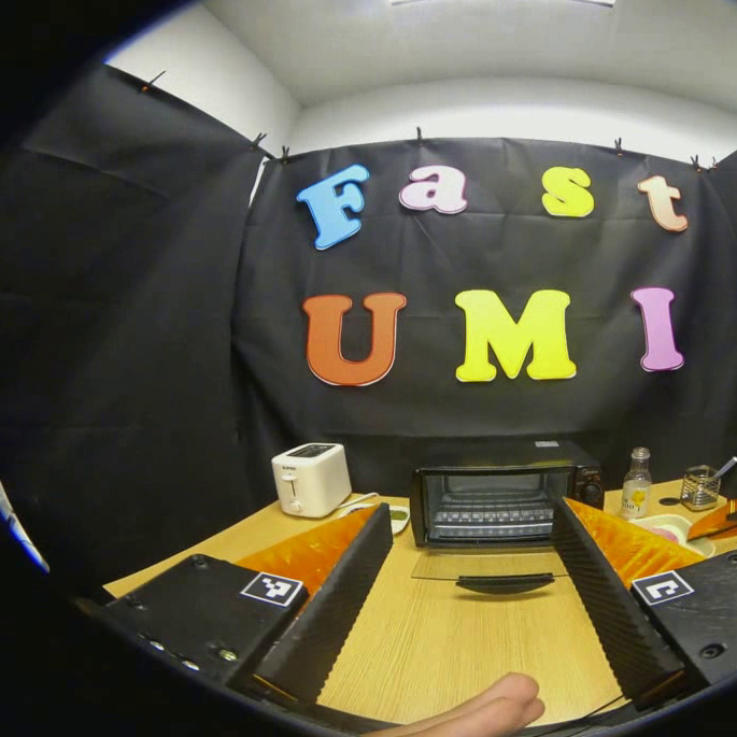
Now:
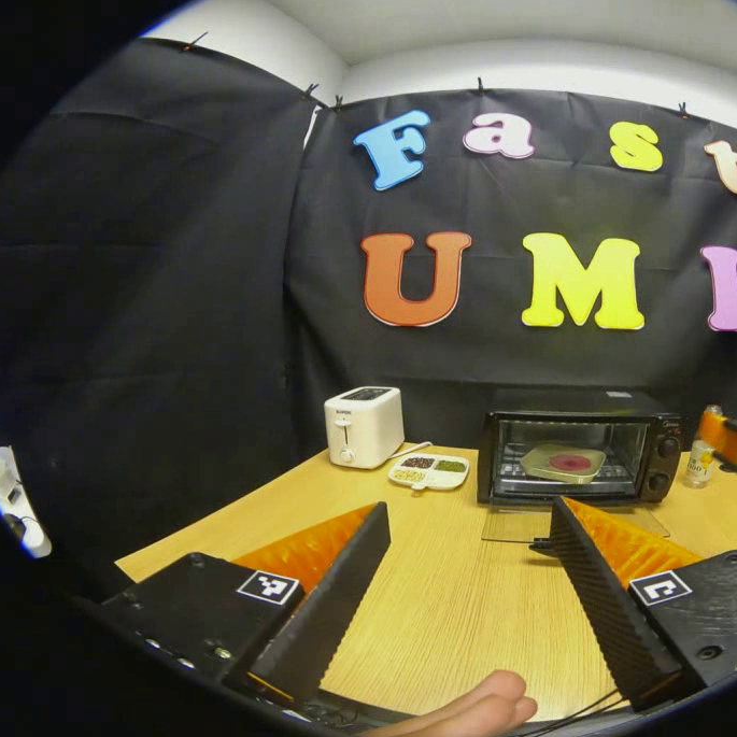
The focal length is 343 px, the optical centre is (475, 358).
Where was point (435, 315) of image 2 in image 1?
[373, 375]
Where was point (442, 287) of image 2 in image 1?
[380, 347]
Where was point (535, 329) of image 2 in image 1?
[469, 385]
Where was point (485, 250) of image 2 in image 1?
[420, 309]
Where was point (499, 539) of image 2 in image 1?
[436, 578]
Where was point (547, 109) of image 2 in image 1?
[482, 158]
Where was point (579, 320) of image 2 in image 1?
[511, 373]
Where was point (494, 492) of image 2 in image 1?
[429, 537]
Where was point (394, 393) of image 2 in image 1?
[338, 449]
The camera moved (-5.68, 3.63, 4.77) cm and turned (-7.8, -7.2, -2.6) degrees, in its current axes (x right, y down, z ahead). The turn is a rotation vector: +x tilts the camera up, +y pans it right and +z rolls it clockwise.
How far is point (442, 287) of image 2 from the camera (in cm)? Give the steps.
Match in image 1: (380, 347)
Lens distortion: too large to triangulate
Depth ≈ 86.7 cm
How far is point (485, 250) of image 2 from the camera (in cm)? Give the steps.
Match in image 1: (420, 309)
Lens distortion: too large to triangulate
Depth ≈ 86.4 cm
